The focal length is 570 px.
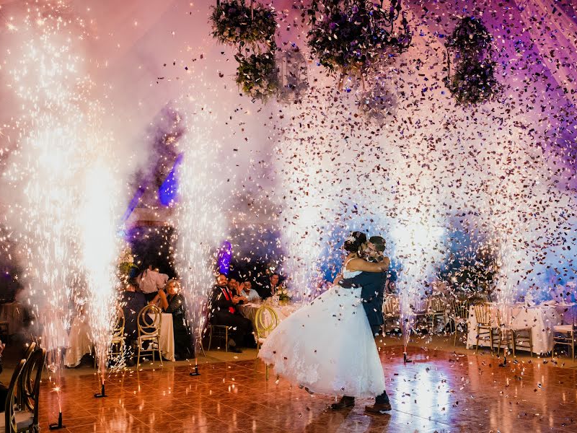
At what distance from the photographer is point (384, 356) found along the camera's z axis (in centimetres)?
848

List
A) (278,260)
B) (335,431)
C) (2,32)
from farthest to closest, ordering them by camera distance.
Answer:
(278,260) > (2,32) > (335,431)

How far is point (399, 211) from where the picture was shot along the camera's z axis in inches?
494

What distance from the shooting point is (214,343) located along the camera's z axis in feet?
32.7

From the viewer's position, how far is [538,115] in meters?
8.63

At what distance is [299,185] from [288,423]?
8.25 m

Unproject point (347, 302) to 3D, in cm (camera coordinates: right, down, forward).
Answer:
(55, 80, 535)

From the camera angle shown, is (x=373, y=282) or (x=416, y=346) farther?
(x=416, y=346)

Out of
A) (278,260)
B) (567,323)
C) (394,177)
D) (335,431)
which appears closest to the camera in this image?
(335,431)

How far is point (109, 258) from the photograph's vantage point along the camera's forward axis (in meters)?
12.6

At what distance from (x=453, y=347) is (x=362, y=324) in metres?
4.64

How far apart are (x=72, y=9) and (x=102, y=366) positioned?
415 cm

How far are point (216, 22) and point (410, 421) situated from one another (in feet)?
12.0

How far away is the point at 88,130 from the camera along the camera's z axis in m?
8.50

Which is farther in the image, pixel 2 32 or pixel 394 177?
pixel 394 177

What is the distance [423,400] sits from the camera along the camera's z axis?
563 centimetres

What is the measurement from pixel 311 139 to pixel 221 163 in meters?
2.53

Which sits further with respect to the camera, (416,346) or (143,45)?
(416,346)

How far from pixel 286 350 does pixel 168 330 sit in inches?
136

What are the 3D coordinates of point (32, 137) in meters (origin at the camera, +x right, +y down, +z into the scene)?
(-4.59, -1.42, 10.29)

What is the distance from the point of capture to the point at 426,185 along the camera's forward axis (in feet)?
38.0

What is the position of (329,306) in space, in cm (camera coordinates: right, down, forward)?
(39, 85, 540)

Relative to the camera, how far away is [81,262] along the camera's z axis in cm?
1234
